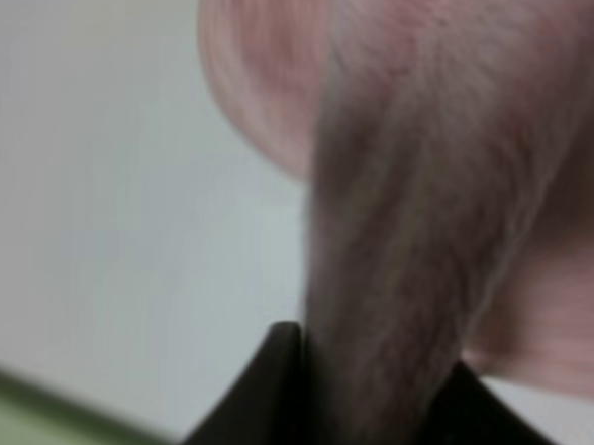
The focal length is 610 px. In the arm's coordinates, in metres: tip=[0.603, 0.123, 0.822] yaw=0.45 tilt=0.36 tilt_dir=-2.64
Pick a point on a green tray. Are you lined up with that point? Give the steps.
Green tray: at (56, 416)
Spot straight below the gripper: (416, 229)
Error right in the picture ≈ -0.159 m
Error up in the picture ≈ -0.118 m
Picture right, in the arm's axes = (cos(yaw), sin(yaw)) = (cos(0.45), sin(0.45)) = (0.900, 0.435)
Picture up, in the arm's axes = (-sin(yaw), cos(yaw)) = (-0.435, 0.900)
Move = error right * picture right + error up * picture up = -0.159 * (0.900, 0.435) + (-0.118) * (-0.435, 0.900) = (-0.092, -0.175) m
Target = tip + move = (0.603, 0.123) + (-0.092, -0.175) = (0.511, -0.052) m
Length of the move = sqrt((-0.092)^2 + (-0.175)^2) = 0.198 m
Lined up (within 0.02 m)? 0.198 >= 0.02, so no
